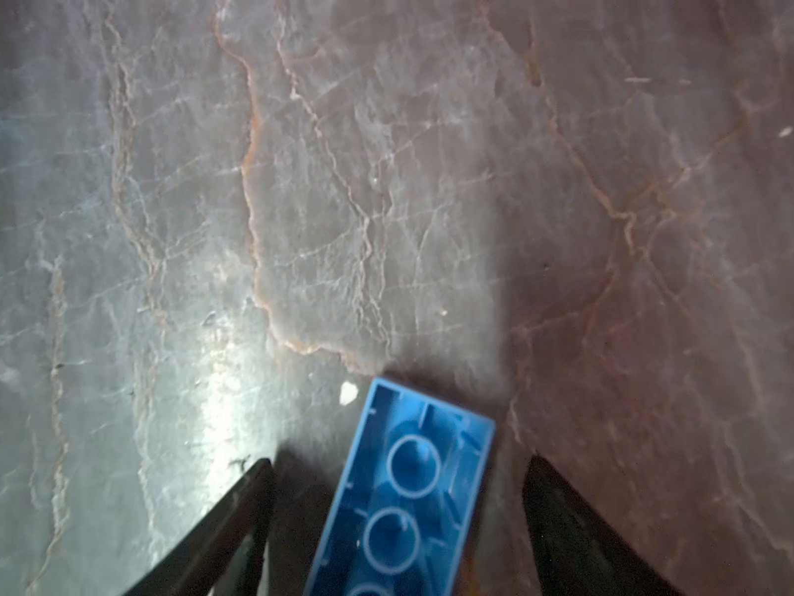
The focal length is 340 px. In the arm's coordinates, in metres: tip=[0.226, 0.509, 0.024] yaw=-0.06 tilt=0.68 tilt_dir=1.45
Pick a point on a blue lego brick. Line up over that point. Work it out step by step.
Blue lego brick: pixel (408, 487)
Spot straight below the gripper: (391, 481)
Gap right in the picture ≈ 0.003 m
Gap up in the picture ≈ 0.003 m
Picture right, in the arm's axes = (cos(yaw), sin(yaw)) = (cos(-0.06), sin(-0.06)) = (0.998, -0.060)
Picture up, in the arm's axes = (-sin(yaw), cos(yaw)) = (0.060, 0.998)
Move = gap right × picture right + gap up × picture up = 0.003 × (0.998, -0.060) + 0.003 × (0.060, 0.998) = (0.003, 0.003) m
Goal = tip + move = (0.226, 0.509) + (0.003, 0.003) = (0.229, 0.512) m
Length of the move = √(0.003² + 0.003²) = 0.004 m
Lined up before the move (within 0.02 m)? 0.004 < 0.02, so yes
